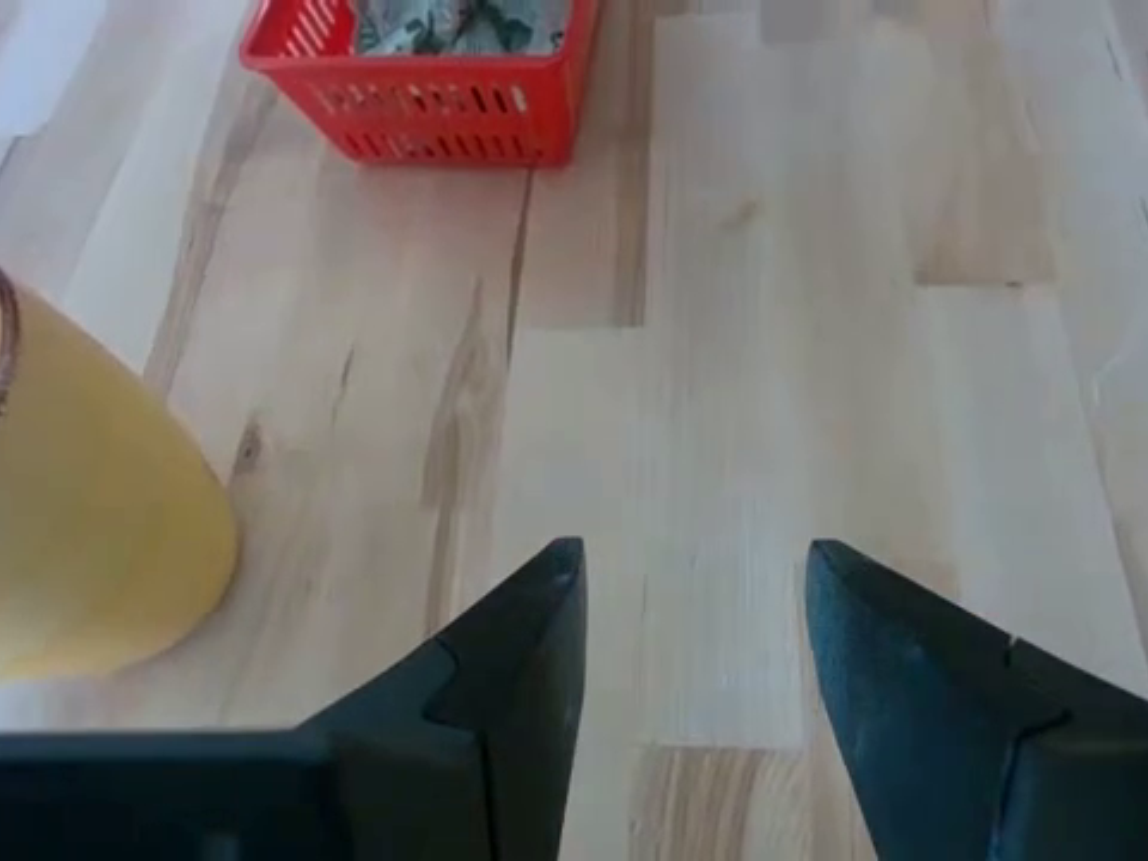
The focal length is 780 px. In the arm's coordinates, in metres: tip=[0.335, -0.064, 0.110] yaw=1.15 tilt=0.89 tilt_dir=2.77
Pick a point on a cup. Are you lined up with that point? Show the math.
Cup: at (8, 481)
Spot straight below the gripper: (695, 718)
Gap right in the image: about -0.127 m
Gap up in the image: about 0.026 m
Image right, in the arm's axes = (cos(yaw), sin(yaw)) = (cos(1.15), sin(1.15)) = (0.408, 0.913)
Image up, in the arm's axes = (-sin(yaw), cos(yaw)) = (-0.913, 0.408)
Move = gap right * image right + gap up * image up = -0.127 * (0.408, 0.913) + 0.026 * (-0.913, 0.408) = (-0.076, -0.105) m
Goal = tip + move = (0.335, -0.064) + (-0.076, -0.105) = (0.259, -0.169) m
Distance to move = sqrt((-0.076)^2 + (-0.105)^2) = 0.130 m
Lined up (within 0.02 m)? 0.130 >= 0.02, so no
